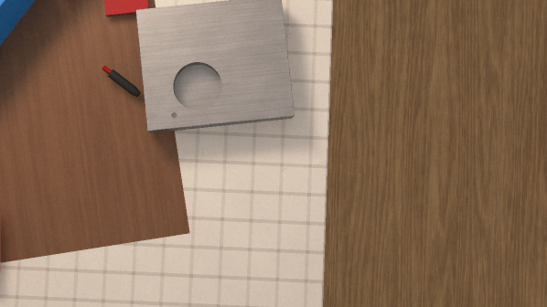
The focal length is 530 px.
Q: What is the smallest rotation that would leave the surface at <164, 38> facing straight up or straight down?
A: 0 deg.
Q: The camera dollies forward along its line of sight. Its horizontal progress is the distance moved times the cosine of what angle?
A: 84 deg.
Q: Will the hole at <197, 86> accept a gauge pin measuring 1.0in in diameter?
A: Yes.
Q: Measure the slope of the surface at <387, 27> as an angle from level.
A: 0 deg.
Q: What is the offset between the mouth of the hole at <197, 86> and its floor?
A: 0.5in.
